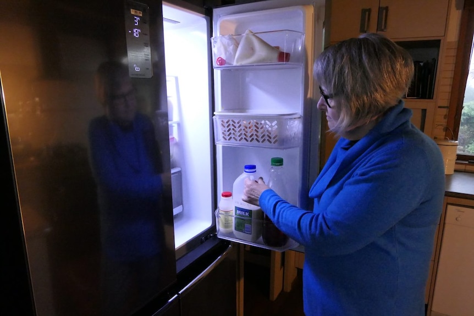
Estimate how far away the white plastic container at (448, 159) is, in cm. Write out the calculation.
Opposite edges: (446, 139), (446, 175)
Physical size ~ 24.9 cm
Size in the image = 175 - 139 = 36 px
Focal length ~ 320 px
Depth = focal length * physical size / size in the image = 320 * 24.9 / 36 = 221.3 cm
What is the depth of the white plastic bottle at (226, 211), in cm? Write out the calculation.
Opposite edges: (226, 191), (226, 232)
Physical size ~ 17.2 cm
Size in the image = 232 - 191 = 41 px
Depth = focal length * physical size / size in the image = 320 * 17.2 / 41 = 134.2 cm
